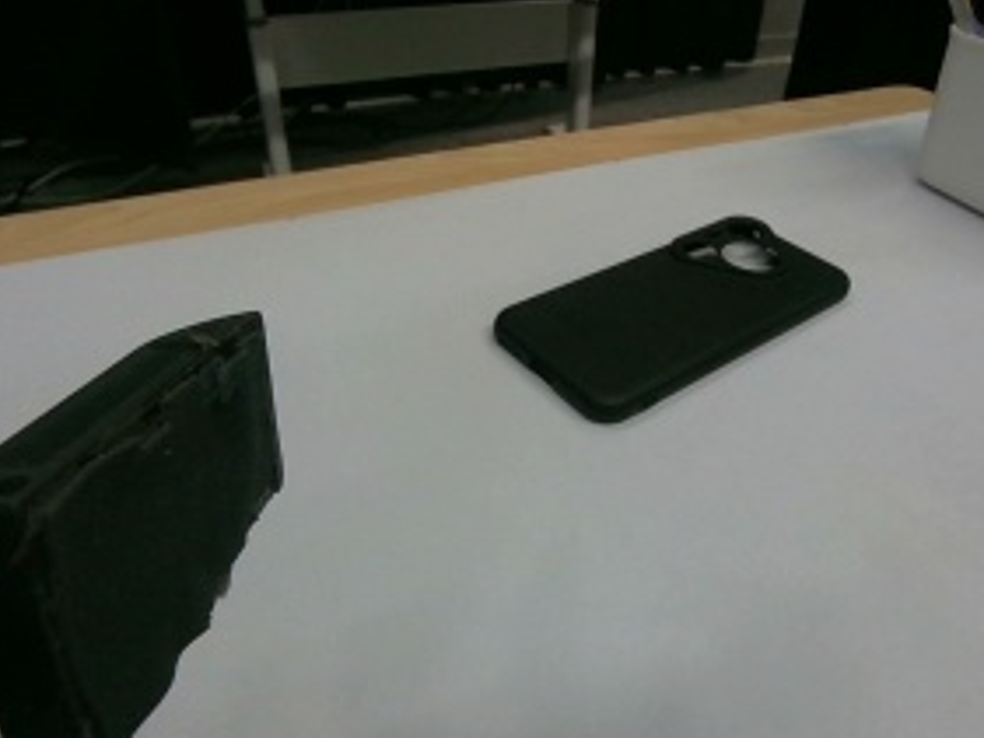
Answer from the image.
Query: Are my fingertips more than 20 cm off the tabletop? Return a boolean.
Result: false
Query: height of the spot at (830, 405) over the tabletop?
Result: approx. 0.0 cm
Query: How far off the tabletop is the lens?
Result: approx. 19.5 cm
